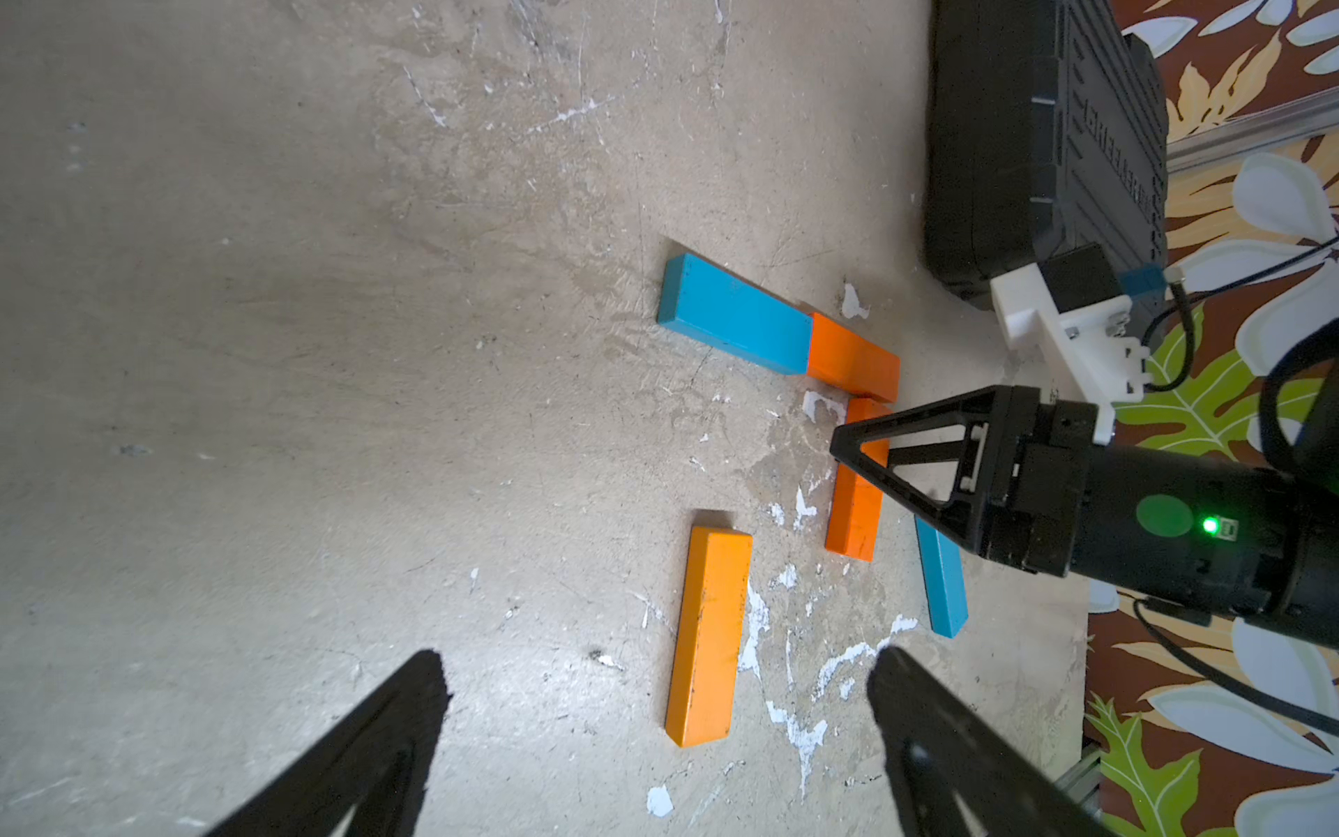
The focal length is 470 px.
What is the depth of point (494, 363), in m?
0.171
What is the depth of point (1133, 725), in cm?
60.2
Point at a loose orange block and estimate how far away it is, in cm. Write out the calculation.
Position in the image: (710, 637)
Endpoints: (677, 630), (742, 638)
Size in pixels = √((742 − 677)² + (638 − 630)²) = 65 px
True size ≈ 3.2 cm
Distance = focal length × true size / size in pixels = 470 × 3.2 / 65 = 23.1 cm
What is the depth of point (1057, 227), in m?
0.294
